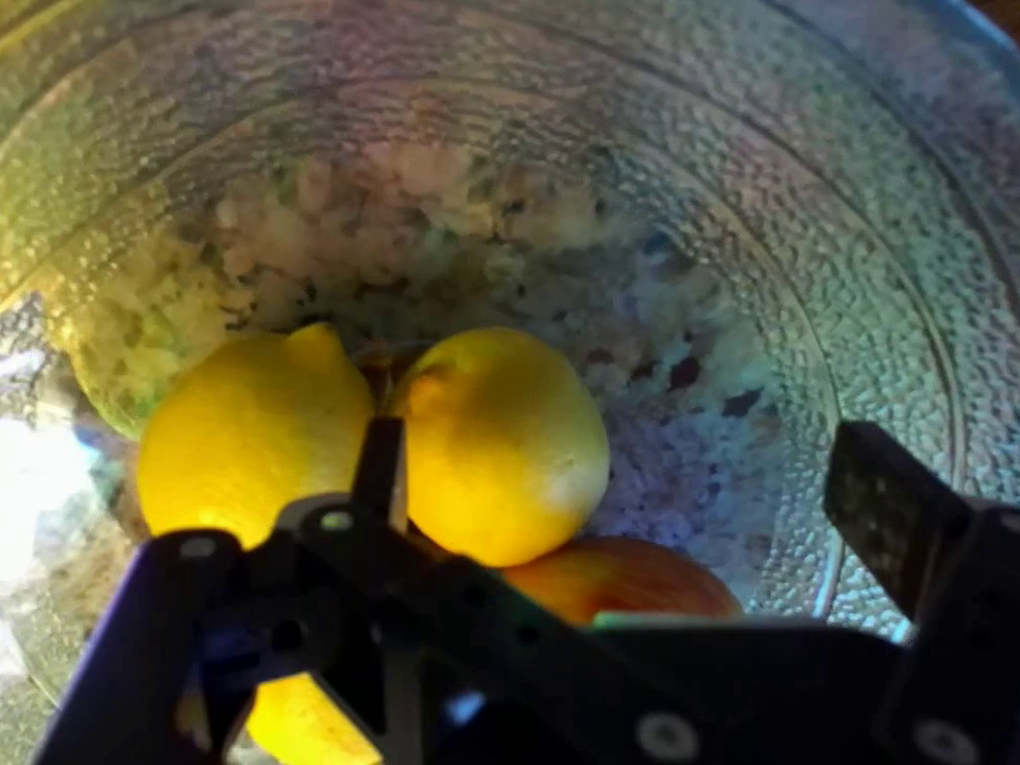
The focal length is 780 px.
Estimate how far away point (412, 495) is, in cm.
18.7
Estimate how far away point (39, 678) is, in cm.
21.8
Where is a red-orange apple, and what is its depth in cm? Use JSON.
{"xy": [610, 572], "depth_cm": 18.8}
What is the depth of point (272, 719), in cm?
19.6
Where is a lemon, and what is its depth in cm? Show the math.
Pixel: (506, 437)
Edges: (482, 328), (522, 562)
Apparent span = sqrt((522 - 482)**2 + (562 - 328)**2) = 237 px
Actual span ~ 5.9 cm
Depth = focal length * actual span / apparent span = 780 * 5.9 / 237 = 19.4 cm
